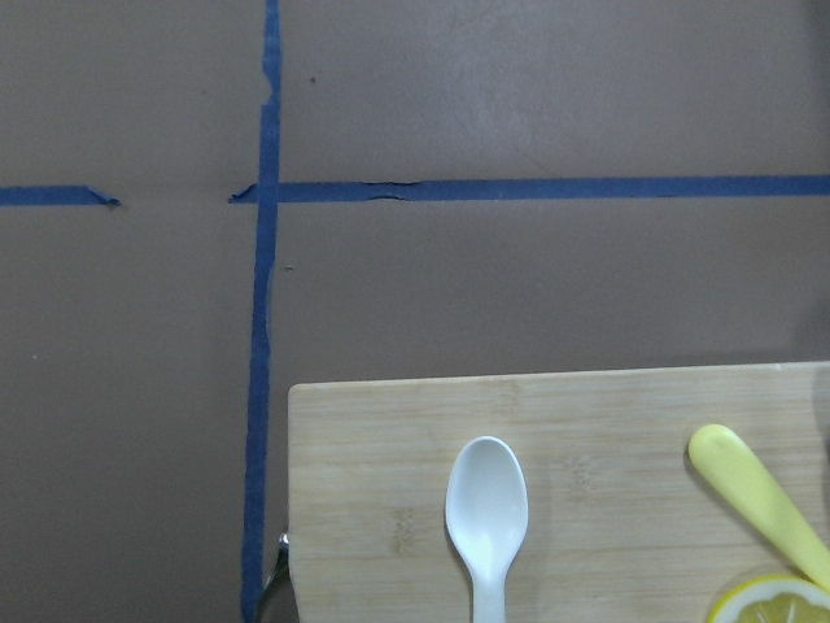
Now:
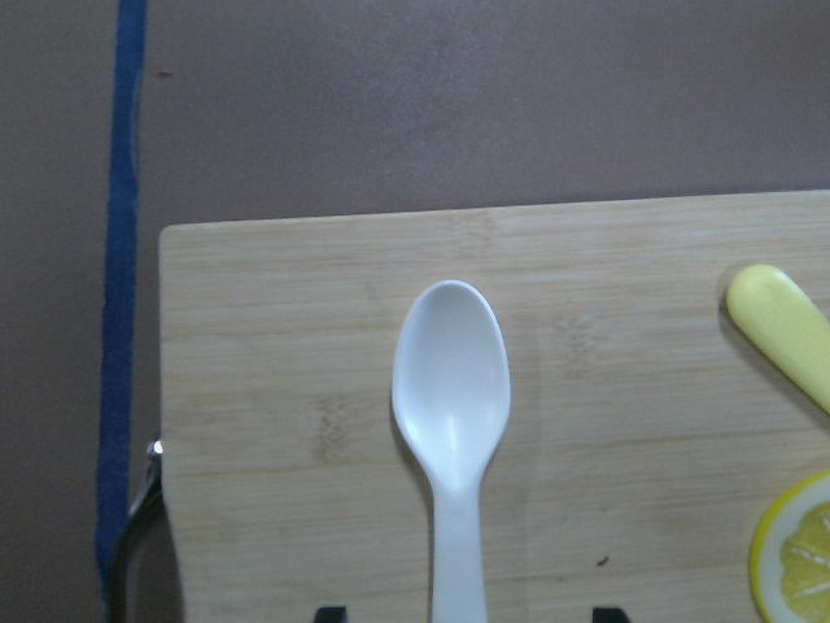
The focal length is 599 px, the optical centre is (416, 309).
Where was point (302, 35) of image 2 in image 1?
[385, 239]
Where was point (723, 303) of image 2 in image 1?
[686, 450]
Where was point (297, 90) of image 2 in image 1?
[381, 279]
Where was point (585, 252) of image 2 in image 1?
[585, 409]
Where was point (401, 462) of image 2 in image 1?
[451, 557]
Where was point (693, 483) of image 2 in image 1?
[660, 581]
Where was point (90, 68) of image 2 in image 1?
[238, 263]
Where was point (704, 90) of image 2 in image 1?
[683, 279]
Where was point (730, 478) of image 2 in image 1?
[688, 579]
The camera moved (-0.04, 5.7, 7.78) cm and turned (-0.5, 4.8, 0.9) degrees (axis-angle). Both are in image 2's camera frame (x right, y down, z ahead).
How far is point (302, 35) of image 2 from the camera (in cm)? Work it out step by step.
In image 1: (385, 239)
Lens distortion: small
With the camera's turn undone = (385, 239) rotated by (0.5, -4.8, -0.9) degrees = (333, 234)
Shift in y = 234 - 35 = 199 px
Pixels from centre = 234 - 309 = -75 px
Depth = (focal length * move down - pixels from centre * move ahead) / shift = (599 * 5.7 - (-75) * 7.78) / 199 = (3414.3 - (-583.5)) / 199 = 3997.8 / 199 = 20.1 cm
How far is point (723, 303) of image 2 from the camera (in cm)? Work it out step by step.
In image 1: (686, 450)
Lens distortion: small
With the camera's turn undone = (686, 450) rotated by (0.5, -4.8, -0.9) degrees = (629, 436)
Shift in y = 436 - 303 = 133 px
Pixels from centre = 436 - 309 = 127 px
Depth = (focal length * move down - pixels from centre * move ahead) / shift = (599 * 5.7 - 127 * 7.78) / 133 = (3414.3 - 988.06) / 133 = 2426.24 / 133 = 18.2 cm
